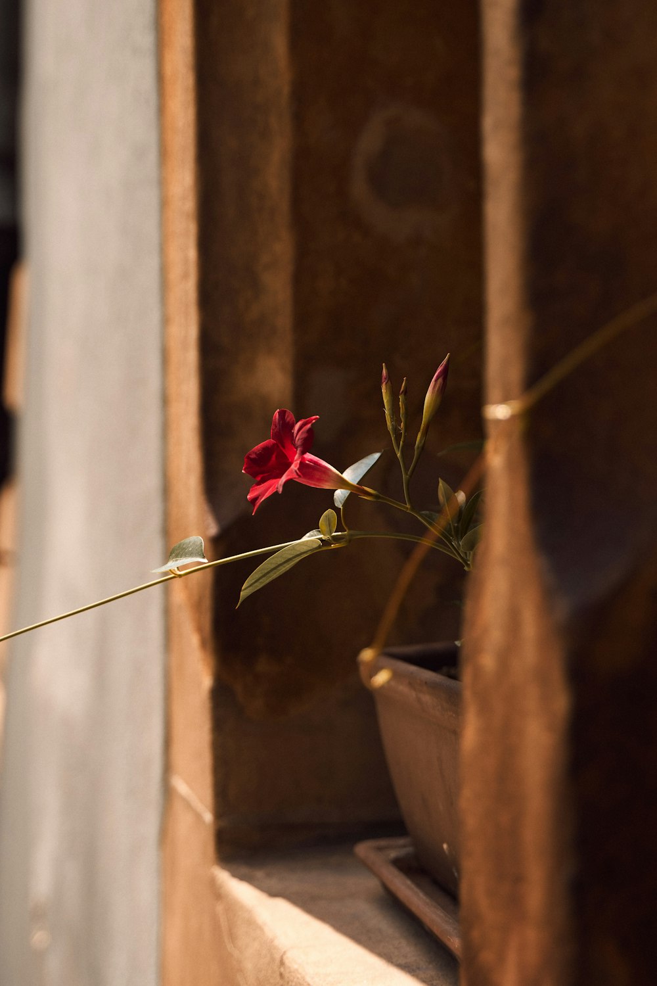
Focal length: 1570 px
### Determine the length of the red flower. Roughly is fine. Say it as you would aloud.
seven centimetres

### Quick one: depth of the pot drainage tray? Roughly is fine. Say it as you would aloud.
ninety-eight centimetres

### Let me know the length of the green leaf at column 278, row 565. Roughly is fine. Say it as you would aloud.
six centimetres

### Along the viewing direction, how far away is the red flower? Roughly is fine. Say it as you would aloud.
eighty-eight centimetres

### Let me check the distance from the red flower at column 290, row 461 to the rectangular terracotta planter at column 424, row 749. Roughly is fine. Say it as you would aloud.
twenty centimetres

